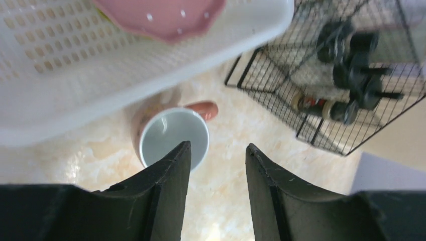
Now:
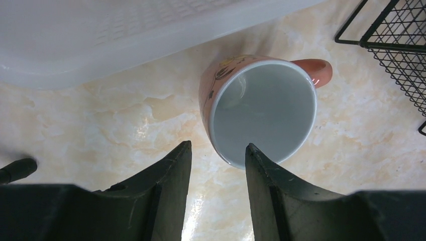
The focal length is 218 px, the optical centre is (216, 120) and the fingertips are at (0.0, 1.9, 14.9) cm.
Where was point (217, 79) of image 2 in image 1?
[141, 123]
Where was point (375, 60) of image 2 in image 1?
[250, 95]
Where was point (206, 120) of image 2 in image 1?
[137, 150]
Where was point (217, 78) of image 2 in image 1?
[141, 122]
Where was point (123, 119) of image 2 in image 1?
[67, 163]
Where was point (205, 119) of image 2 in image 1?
[136, 150]
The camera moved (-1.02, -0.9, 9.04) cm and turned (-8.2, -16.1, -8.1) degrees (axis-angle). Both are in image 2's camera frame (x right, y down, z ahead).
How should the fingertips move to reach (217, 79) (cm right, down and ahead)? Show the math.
Same point in image 1: (141, 123)
Lens distortion: small
Without the rotation = (141, 123) rotated by (8.2, 16.1, 8.1) degrees = (207, 86)
Disparity in x = 207 - 217 = -10 px
Pixels from centre = 207 - 216 = -9 px
Depth = (focal length · move right - pixels from centre · move ahead) / disparity = (218 · (-1.02) - (-9) · 9.04) / (-10) = (-222.36 - (-81.36)) / (-10) = -141 / (-10) = 14.1 cm
Right of the camera = (x - centre x) · depth / focal length = (217 - 216) · 14.1 / 218 = 0.1 cm
Down from the camera = (y - centre y) · depth / focal length = (79 - 120) · 14.1 / 218 = -2.7 cm
Offset = (right, down, depth) - fingertips = (0.1, -2.7, 14.1) - (0.0, 1.9, 14.9) = (0.1, -4.6, -0.8) cm
Between the fingers? no
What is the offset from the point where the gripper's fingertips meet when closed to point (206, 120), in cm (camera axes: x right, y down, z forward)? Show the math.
Same point in image 1: (137, 150)
Lens distortion: small
Without the rotation = (137, 150) rotated by (8.2, 16.1, 8.1) degrees = (201, 111)
Disparity in y = 111 - 120 = -9 px, too small to triangulate
Depth by eye ≈ 14.5 cm
Right of the camera = (x - centre x) · depth / focal length = (206 - 216) · 14.5 / 218 = -0.7 cm
Down from the camera = (y - centre y) · depth / focal length = (120 - 120) · 14.5 / 218 = 0.0 cm
Offset = (right, down, depth) - fingertips = (-0.7, 0.0, 14.5) - (0.0, 1.9, 14.9) = (-0.7, -1.9, -0.4) cm
Between the fingers? maybe
